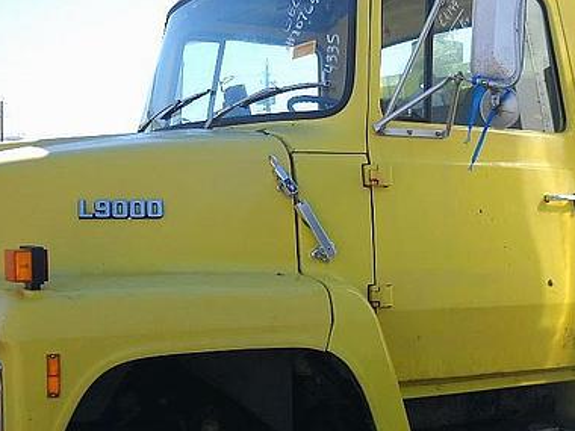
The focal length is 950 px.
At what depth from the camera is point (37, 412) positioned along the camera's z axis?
2.59 metres

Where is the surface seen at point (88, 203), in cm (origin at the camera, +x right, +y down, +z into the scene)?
(-62, -4, 297)

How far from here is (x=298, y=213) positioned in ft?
10.5

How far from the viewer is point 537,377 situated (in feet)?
12.6

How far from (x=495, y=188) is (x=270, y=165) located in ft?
3.12

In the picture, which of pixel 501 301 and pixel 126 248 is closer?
pixel 126 248

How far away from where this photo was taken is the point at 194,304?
2817mm

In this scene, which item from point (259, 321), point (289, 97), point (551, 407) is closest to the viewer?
point (259, 321)

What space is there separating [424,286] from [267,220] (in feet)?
2.15

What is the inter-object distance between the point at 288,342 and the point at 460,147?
3.63ft

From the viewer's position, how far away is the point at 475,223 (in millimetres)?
3551

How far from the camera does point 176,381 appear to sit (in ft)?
10.4

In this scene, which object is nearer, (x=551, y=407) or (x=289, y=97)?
(x=289, y=97)

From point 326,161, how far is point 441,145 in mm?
498

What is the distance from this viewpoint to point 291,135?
331 centimetres

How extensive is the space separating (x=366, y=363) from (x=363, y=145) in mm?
788

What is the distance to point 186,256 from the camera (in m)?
3.07

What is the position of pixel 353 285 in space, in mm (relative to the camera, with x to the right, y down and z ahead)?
(228, 241, 3274)

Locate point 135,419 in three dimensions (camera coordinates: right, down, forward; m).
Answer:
(-0.51, 0.68, 3.18)

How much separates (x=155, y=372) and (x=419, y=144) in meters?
1.26

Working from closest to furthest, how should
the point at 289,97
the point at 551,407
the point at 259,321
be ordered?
the point at 259,321 < the point at 289,97 < the point at 551,407

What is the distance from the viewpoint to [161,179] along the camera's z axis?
3.09m

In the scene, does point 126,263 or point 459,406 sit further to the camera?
point 459,406
